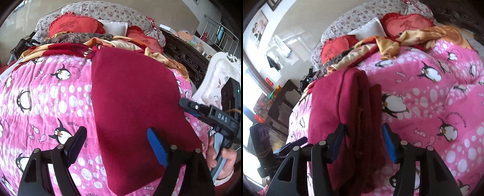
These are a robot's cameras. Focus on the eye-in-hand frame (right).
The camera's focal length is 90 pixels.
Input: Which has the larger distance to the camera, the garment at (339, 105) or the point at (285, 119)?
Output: The point at (285, 119), by depth.
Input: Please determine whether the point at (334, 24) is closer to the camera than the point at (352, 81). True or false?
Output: False.
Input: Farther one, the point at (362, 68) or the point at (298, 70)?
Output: the point at (298, 70)
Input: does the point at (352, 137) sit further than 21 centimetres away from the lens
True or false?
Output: False.
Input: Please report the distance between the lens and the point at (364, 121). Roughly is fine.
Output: 13 centimetres from the camera.
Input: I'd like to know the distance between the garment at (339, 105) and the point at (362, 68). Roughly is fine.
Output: Roughly 17 centimetres in a straight line.
